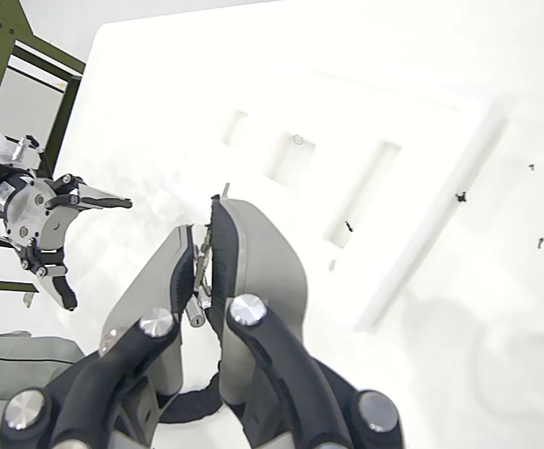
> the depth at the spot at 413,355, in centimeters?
Approximately 30.9 centimeters
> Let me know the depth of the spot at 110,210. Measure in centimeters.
Approximately 58.8 centimeters
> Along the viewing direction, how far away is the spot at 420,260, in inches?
Approximately 12.4 inches
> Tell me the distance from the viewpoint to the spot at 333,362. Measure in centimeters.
Approximately 34.4 centimeters
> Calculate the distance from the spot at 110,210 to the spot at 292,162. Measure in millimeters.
Approximately 379 millimeters
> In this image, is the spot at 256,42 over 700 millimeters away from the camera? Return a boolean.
False
